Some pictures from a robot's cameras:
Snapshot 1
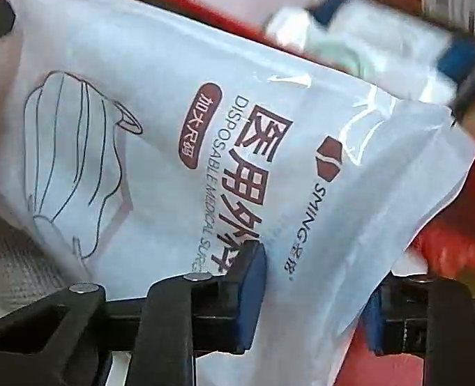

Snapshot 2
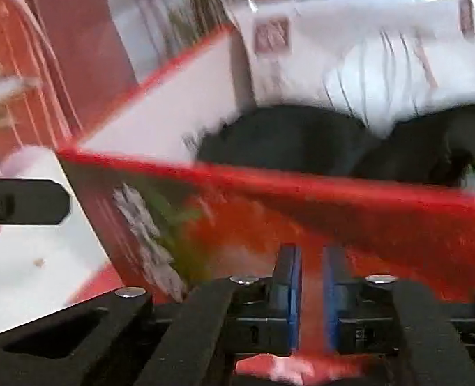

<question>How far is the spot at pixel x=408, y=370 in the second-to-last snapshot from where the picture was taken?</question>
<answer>roughly 25.0cm</answer>
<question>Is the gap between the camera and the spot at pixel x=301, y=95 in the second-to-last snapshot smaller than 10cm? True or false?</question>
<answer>false</answer>
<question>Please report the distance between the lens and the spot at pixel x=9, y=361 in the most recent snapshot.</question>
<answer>roughly 7.4cm</answer>
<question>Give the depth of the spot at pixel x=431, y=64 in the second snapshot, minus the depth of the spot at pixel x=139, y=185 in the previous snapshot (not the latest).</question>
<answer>14.6cm</answer>
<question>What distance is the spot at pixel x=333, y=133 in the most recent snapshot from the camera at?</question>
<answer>roughly 34.8cm</answer>
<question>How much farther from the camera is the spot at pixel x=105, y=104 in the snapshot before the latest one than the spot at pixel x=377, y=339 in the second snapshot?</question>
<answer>8.4cm</answer>
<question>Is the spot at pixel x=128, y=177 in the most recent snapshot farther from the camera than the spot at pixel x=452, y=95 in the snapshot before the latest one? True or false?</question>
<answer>false</answer>
